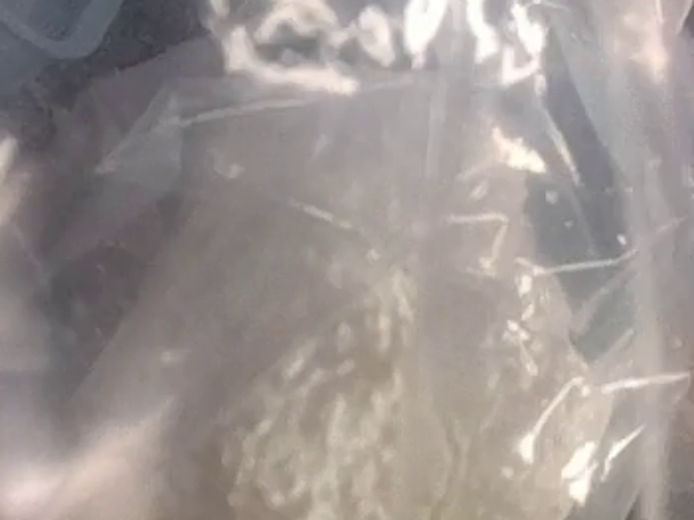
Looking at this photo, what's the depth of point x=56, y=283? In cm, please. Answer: 26.3 cm
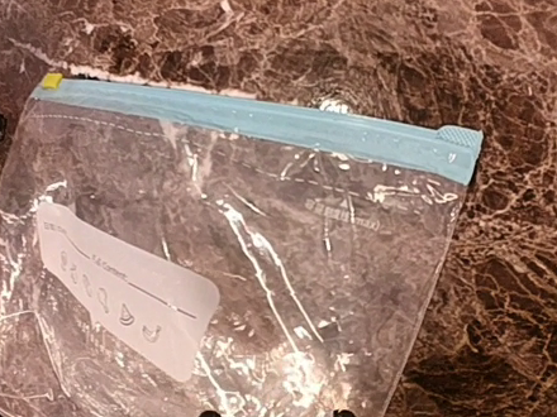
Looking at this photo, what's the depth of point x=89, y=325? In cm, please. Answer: 18.2 cm
